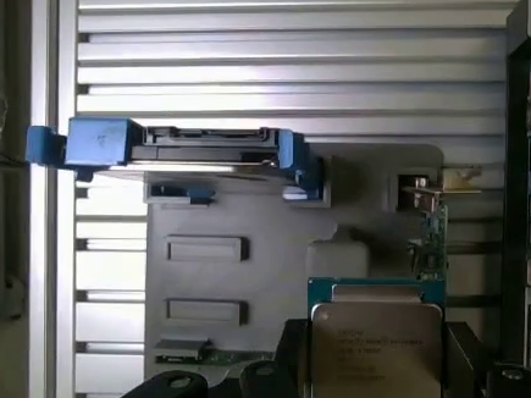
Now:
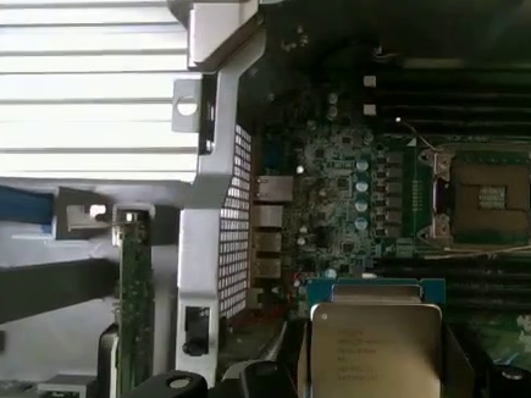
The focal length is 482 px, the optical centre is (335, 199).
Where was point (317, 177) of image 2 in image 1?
out of view
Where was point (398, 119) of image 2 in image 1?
out of view
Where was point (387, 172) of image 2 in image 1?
out of view
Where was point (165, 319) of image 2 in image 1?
hidden
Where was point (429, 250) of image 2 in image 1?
out of view
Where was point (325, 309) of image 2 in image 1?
on the gripper
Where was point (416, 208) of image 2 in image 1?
out of view
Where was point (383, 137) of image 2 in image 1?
out of view
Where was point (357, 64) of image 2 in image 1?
out of view
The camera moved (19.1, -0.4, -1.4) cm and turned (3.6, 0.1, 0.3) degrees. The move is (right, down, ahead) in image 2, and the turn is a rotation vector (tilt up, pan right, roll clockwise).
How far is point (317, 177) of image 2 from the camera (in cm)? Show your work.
In image 1: out of view, so can't triangulate
Depth ≈ 34.9 cm
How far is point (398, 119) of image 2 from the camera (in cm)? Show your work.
In image 1: out of view, so can't triangulate
Depth ≈ 34.6 cm
